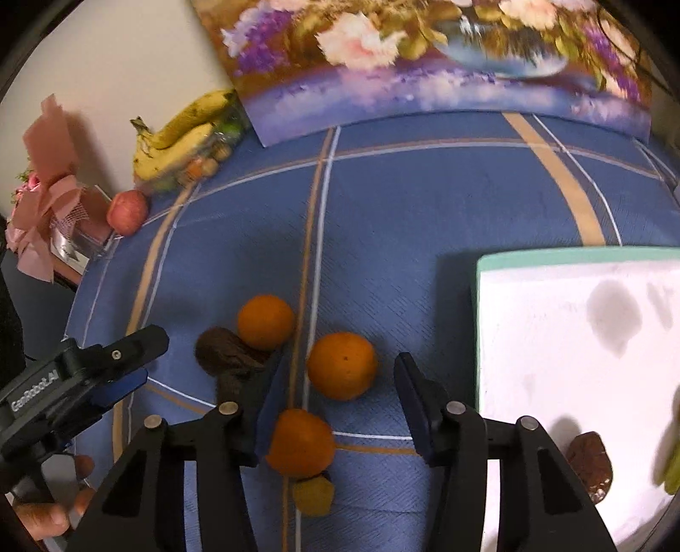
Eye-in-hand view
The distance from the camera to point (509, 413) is 104 millimetres.
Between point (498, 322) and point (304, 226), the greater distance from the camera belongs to point (304, 226).
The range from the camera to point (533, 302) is 122 millimetres.
